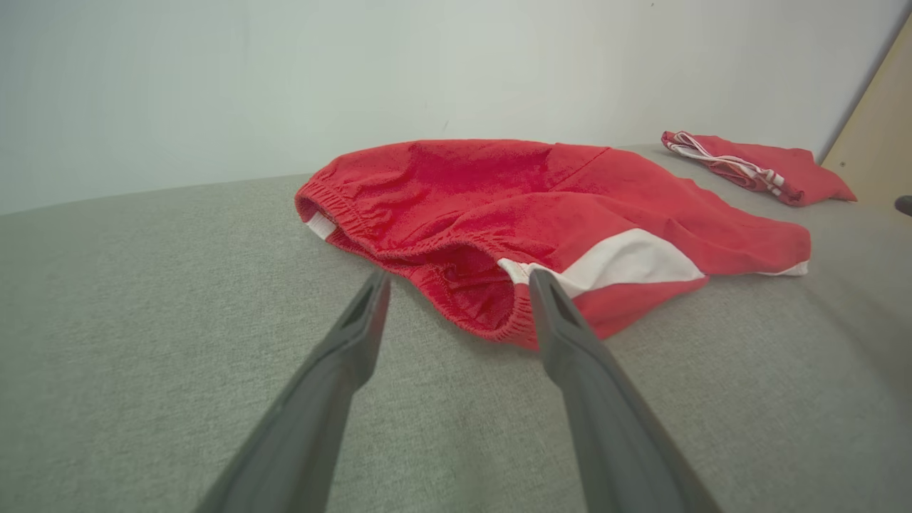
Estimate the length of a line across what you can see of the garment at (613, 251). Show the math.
Physical size: about 39.0 cm
Edges: (311, 229), (804, 265)
Size in the image = sqrt((804 - 311)^2 + (265 - 229)^2) = 494 px
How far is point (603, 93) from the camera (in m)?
0.655
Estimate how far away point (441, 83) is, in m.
0.544
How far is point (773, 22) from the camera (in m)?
0.696
